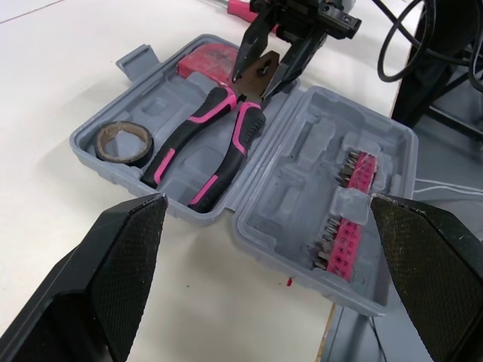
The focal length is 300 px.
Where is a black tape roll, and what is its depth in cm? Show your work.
Pixel: (109, 131)
Endpoints: (95, 137), (152, 148)
Apparent span = √((152 - 95)² + (148 - 137)²) = 58 px
True span ≈ 4.3 cm
Distance = focal length × true span / apparent span = 300 × 4.3 / 58 = 22.2 cm
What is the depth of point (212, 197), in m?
0.207
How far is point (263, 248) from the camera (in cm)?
18.8
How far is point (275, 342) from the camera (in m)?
0.176
